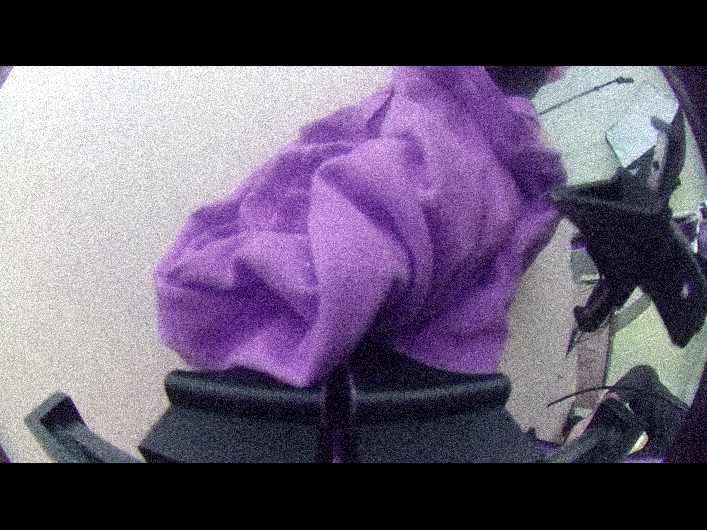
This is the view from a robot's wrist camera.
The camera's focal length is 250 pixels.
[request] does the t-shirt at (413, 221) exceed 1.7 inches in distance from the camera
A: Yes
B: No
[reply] A
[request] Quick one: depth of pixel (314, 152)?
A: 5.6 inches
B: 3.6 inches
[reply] B
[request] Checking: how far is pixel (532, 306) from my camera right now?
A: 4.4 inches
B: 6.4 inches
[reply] B
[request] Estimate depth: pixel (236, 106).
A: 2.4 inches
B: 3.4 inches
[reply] B
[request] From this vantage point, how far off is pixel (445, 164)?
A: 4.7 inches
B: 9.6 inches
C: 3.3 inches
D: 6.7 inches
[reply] C
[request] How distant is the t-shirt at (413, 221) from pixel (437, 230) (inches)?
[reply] 0.6 inches
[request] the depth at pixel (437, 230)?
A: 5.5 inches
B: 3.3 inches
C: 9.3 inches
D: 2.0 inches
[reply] B
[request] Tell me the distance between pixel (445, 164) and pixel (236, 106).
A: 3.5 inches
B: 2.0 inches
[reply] A
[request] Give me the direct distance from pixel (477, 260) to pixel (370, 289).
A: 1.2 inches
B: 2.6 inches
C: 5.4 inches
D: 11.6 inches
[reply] B
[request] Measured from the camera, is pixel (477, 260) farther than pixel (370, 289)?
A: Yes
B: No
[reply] A
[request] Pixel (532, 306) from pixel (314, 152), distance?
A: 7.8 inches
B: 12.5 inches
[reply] A
